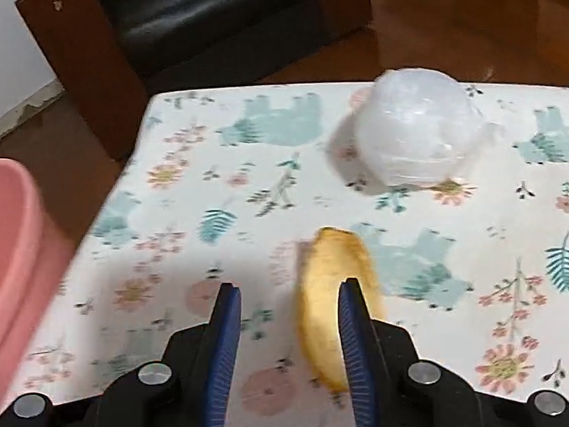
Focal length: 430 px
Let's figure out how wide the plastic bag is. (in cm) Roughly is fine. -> In reality, the plastic bag is 5 centimeters wide.
